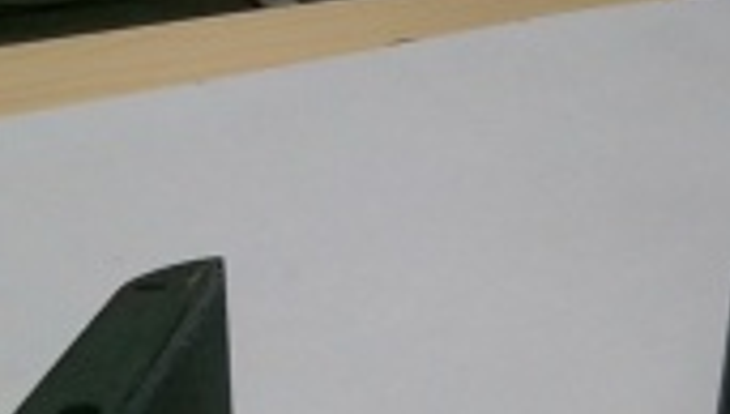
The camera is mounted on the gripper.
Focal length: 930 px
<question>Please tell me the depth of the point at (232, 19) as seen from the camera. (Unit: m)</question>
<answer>0.563 m</answer>
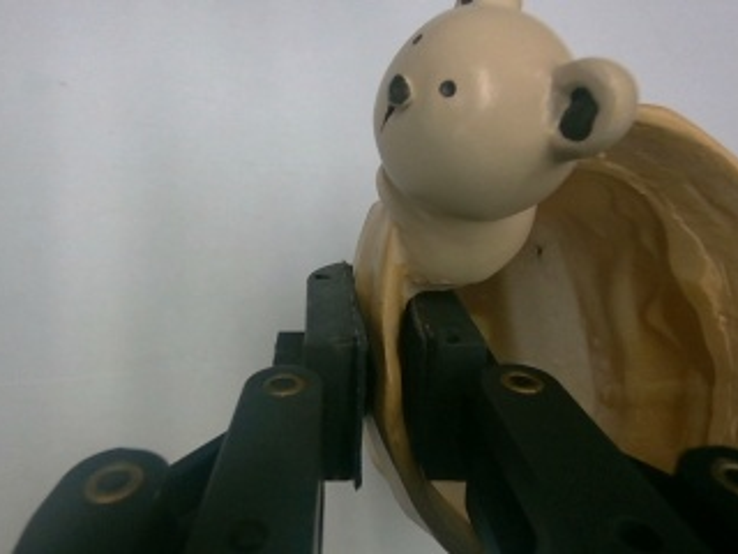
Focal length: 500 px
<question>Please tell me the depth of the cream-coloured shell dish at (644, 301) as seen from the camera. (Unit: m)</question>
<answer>0.131 m</answer>
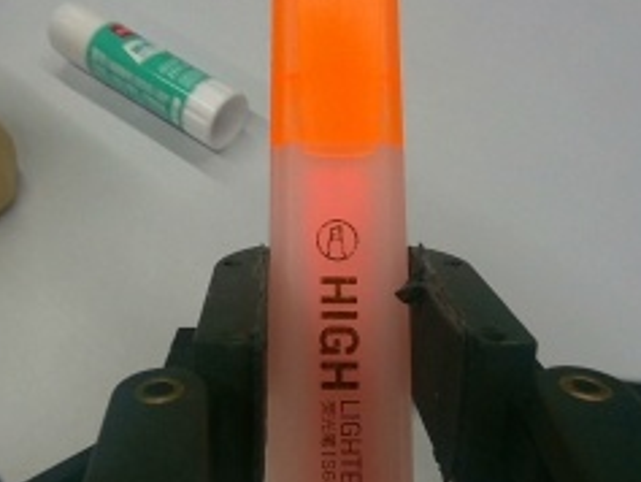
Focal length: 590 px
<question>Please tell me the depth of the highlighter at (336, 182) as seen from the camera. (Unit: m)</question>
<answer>0.092 m</answer>
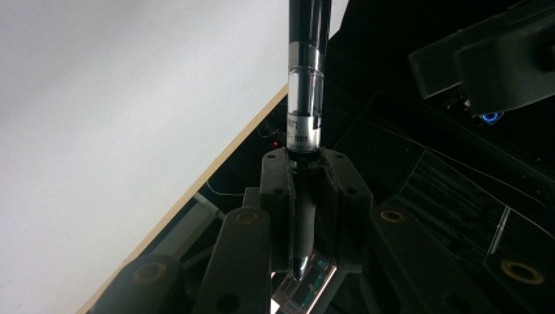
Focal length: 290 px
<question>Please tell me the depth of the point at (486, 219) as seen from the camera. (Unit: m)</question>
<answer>1.663 m</answer>
